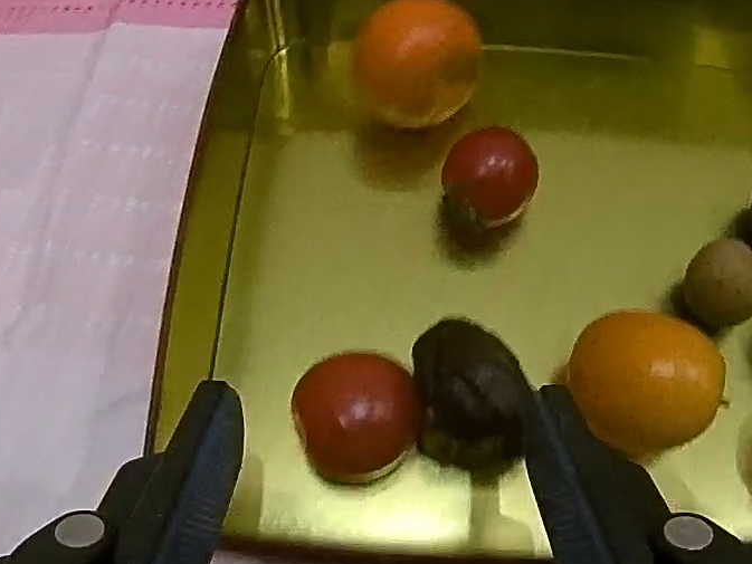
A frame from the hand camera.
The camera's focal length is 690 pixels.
Left or right: which way does the big mandarin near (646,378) travel to reach the red cherry tomato near (354,408) in this shot?
Answer: left
The golden tin tray near (653,79) is where the red cherry tomato near (354,408) has to end up. Which way does it move, left or right?
Answer: right
Looking at this image, is the red cherry tomato near (354,408) too wide for a gripper whose fingers open to 13 mm?
Answer: yes
To get to the golden tin tray near (653,79), what vertical direction in the photo does the big mandarin need to move in?
Answer: up
